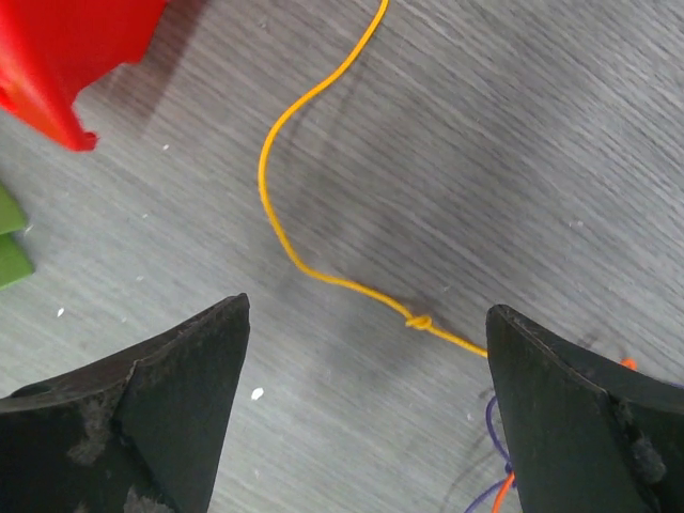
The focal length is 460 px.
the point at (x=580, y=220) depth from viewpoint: 15 centimetres.
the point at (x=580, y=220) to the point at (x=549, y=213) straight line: 1 centimetre.
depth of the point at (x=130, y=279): 18 centimetres.
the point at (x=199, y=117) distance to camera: 16 centimetres.
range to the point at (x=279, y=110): 15 centimetres.
